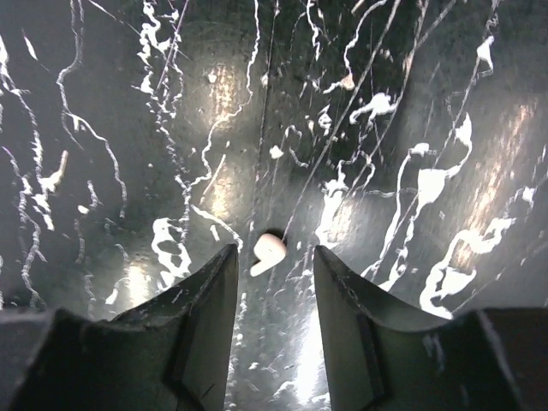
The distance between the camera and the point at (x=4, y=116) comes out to 19.9 centimetres.
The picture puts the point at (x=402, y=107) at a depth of 15.6 centimetres.
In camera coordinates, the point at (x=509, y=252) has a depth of 17.6 centimetres.
